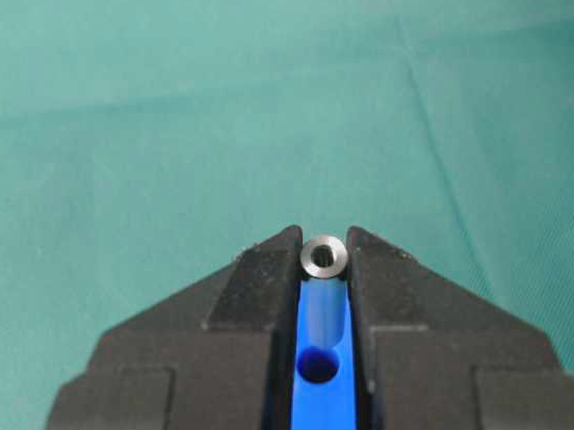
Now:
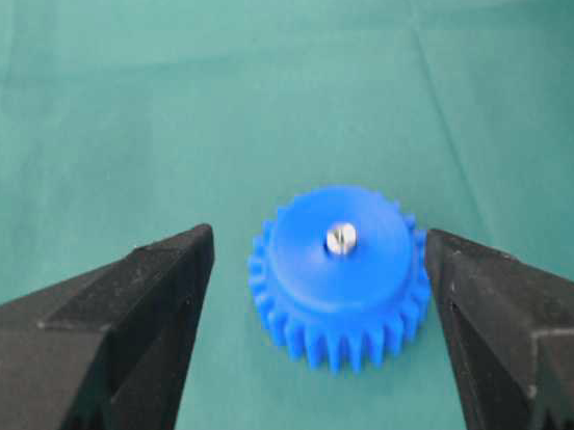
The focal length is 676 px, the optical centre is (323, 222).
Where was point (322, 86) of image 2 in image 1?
[300, 132]
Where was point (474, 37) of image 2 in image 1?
[477, 72]
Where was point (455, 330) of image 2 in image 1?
on the gripper
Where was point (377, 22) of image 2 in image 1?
[364, 53]
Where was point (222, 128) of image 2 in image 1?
[180, 184]
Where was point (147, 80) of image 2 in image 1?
[93, 125]
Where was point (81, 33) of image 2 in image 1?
[18, 67]
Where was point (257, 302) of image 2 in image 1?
out of view
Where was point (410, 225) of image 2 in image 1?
hidden
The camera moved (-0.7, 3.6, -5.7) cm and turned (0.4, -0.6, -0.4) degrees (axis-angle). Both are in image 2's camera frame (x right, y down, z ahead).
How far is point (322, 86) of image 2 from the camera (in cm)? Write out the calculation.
Same point in image 1: (300, 132)
Lens distortion: small
With the camera's turn undone = (300, 132) rotated by (-0.4, 0.6, 0.4) degrees = (308, 137)
Shift in y = 137 - 86 = 51 px
Pixels from centre = 137 - 222 = -85 px
Depth = (focal length * move down - pixels from centre * move ahead) / shift = (676 * 3.6 - (-85) * (-5.7)) / 51 = (2433.6 - 484.5) / 51 = 1949.1 / 51 = 38.2 cm
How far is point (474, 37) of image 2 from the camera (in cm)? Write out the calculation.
Same point in image 1: (477, 72)
Lens distortion: small
With the camera's turn undone = (477, 72) rotated by (-0.4, 0.6, 0.4) degrees = (485, 78)
Shift in y = 78 - 37 = 41 px
Pixels from centre = 78 - 222 = -144 px
Depth = (focal length * move down - pixels from centre * move ahead) / shift = (676 * 3.6 - (-144) * (-5.7)) / 41 = (2433.6 - 820.8) / 41 = 1612.8 / 41 = 39.3 cm
